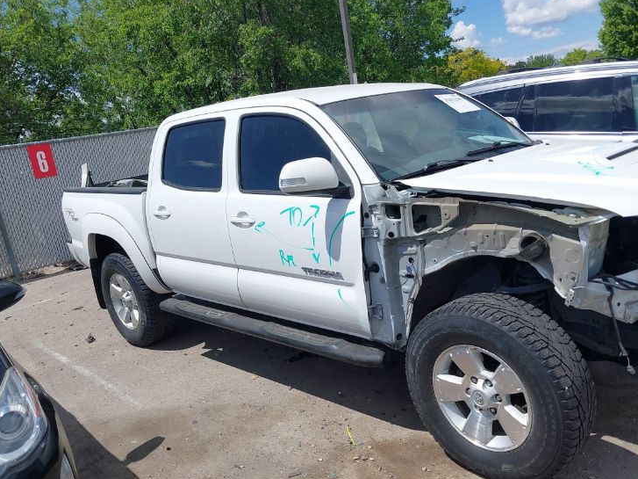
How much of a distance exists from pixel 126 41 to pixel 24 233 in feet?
22.4

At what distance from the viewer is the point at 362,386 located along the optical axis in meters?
4.37

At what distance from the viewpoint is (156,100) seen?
49.9ft

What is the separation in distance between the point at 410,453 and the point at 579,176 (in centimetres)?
181

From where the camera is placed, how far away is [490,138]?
13.3 ft

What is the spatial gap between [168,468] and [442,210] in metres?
2.31

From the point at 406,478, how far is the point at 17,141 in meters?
18.6

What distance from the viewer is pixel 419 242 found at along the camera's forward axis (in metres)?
3.22

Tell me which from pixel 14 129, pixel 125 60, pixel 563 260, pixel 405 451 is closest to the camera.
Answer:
pixel 563 260

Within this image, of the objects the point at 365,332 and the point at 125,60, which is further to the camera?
the point at 125,60

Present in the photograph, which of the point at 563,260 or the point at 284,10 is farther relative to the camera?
the point at 284,10

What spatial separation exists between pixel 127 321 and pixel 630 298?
15.0ft

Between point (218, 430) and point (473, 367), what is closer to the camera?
point (473, 367)

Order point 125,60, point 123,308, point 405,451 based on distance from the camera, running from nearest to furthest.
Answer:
point 405,451, point 123,308, point 125,60

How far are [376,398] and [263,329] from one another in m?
0.92

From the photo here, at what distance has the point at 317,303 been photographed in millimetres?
3717

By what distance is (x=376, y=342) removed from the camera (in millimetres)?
3674

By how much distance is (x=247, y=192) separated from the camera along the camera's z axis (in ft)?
13.5

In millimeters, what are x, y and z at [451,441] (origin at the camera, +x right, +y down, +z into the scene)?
(700, 1064, 3161)

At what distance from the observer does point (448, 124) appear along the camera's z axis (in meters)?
4.03

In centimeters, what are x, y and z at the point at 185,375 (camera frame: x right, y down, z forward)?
(-111, 114, 504)

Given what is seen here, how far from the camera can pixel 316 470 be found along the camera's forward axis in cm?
346

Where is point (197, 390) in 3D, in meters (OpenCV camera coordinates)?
(-0.95, 1.18, 4.73)
